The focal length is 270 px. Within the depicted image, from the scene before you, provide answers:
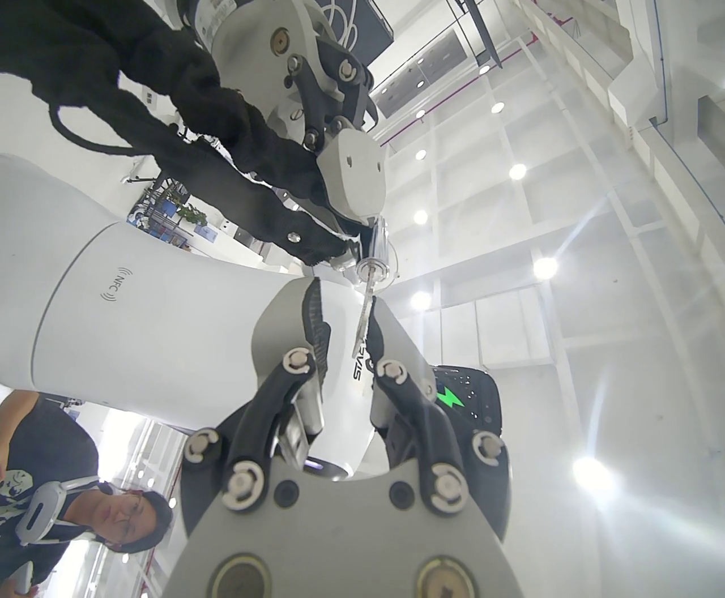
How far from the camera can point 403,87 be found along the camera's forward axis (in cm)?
587.7

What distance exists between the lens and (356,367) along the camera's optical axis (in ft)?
1.14

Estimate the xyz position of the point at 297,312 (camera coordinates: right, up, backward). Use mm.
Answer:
(-20, -4, -109)

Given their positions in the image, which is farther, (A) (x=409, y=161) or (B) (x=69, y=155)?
(A) (x=409, y=161)

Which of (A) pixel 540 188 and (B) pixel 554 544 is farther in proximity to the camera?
(A) pixel 540 188

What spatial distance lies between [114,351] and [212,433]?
271mm

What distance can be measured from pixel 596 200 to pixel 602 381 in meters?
2.49

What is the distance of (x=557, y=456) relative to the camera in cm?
312.1

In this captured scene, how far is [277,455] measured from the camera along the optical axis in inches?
2.78

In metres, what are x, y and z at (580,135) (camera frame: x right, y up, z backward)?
(3.631, 2.616, -3.924)

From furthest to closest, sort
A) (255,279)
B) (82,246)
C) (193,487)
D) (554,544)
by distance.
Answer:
(554,544)
(255,279)
(82,246)
(193,487)

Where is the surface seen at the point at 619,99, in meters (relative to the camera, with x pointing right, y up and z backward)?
(2.934, 2.190, -2.576)

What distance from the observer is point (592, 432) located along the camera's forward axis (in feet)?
9.68

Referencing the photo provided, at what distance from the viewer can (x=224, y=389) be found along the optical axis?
30.4 cm

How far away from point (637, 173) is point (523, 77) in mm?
3363

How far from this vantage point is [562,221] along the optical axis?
12.717 feet

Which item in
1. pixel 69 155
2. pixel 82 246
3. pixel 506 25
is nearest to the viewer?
pixel 82 246

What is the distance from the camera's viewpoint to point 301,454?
89mm

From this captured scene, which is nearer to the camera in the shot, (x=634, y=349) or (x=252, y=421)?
(x=252, y=421)

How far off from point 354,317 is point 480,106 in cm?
726.0

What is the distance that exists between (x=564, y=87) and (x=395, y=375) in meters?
6.77

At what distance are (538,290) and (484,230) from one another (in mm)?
1480

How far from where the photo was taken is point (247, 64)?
13.1 cm
